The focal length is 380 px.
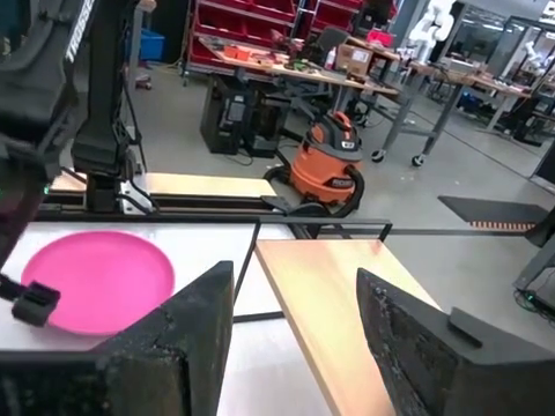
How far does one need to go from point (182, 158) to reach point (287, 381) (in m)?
2.35

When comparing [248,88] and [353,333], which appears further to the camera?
[248,88]

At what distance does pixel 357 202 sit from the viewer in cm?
250.0

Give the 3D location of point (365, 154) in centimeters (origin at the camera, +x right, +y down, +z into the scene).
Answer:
(84.4, -51.7, 366.1)

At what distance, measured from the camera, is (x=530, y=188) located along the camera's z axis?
417.7 cm

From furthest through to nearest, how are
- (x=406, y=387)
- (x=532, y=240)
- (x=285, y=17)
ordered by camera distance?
(x=285, y=17) > (x=532, y=240) > (x=406, y=387)

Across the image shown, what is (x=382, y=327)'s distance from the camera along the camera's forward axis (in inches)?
3.47

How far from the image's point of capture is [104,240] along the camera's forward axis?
55.4 centimetres

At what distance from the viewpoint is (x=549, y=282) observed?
2514 millimetres

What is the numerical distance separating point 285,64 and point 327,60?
20.56 inches

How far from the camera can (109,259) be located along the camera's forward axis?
53.8 cm

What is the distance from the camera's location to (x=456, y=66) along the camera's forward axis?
341.2cm

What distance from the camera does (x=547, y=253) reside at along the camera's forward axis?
7.880 feet

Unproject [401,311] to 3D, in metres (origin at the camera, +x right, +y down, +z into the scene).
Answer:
(0.025, 0.021, 0.078)

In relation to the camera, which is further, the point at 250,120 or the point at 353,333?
the point at 250,120

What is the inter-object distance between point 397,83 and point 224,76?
1.69 m

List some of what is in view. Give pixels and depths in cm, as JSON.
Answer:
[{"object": "shelf board", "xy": [327, 306], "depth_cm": 39.4}]

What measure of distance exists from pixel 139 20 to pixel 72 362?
2.82 m
